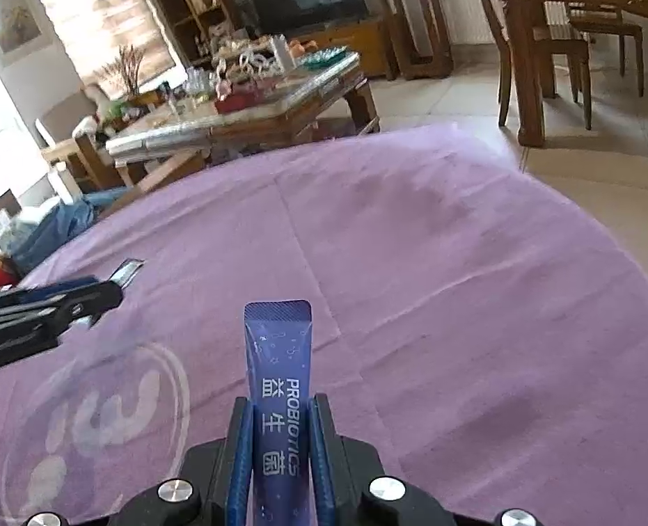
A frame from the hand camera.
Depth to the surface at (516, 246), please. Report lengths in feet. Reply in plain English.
About 0.7 ft from the camera.
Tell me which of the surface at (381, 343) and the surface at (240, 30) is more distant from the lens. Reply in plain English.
It's the surface at (240, 30).
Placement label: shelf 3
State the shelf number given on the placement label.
Shelf 3
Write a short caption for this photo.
A robot gripper holds up a slim probiotics sachet in a lived-in room.
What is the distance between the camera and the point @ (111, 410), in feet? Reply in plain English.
That's 0.7 ft.
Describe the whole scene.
A gripper in the foreground holds a slim packet over a surface draped in purple cloth, with part of another gripper reaching in from the left. Behind it is a tiled room with a cluttered wooden coffee table, wooden chairs and a window with a blind.
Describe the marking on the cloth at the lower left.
It is a pale, rounded design with a curved outline around lighter shapes.
